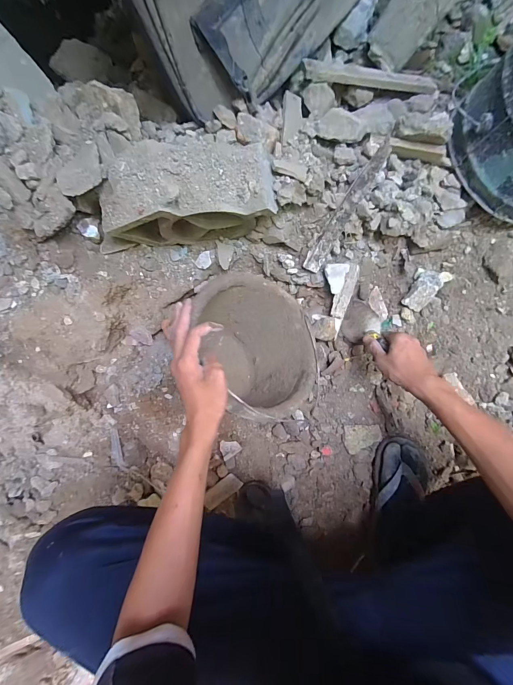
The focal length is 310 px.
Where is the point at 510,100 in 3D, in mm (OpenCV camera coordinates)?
(382, -363, 462)

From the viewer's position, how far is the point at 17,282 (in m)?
0.50

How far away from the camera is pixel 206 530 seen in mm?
573

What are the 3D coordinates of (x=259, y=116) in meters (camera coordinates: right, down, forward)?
(0.006, -0.410, 0.558)

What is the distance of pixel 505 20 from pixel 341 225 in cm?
57.2

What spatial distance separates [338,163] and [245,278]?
10.95 inches

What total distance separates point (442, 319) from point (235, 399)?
1.608ft

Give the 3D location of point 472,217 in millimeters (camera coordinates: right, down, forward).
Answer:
(430, -249, 611)

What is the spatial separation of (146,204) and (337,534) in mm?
665

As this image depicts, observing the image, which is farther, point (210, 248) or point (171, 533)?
point (210, 248)

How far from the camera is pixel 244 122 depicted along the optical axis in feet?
1.77

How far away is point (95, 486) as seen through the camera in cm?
64.0

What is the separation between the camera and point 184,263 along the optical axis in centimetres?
62.1

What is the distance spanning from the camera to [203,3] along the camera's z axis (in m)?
0.44

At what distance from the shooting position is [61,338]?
53.5cm

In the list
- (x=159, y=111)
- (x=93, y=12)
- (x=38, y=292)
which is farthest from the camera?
(x=93, y=12)

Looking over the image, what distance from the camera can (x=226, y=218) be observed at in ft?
1.76

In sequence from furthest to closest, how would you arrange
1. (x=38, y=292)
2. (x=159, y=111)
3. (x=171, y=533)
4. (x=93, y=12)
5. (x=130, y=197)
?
(x=93, y=12) → (x=159, y=111) → (x=38, y=292) → (x=130, y=197) → (x=171, y=533)

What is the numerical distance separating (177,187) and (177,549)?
457mm

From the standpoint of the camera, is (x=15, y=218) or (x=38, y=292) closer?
(x=15, y=218)

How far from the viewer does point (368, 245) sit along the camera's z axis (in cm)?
64.3

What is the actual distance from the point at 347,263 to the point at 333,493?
1.509ft

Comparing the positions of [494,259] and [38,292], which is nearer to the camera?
[38,292]
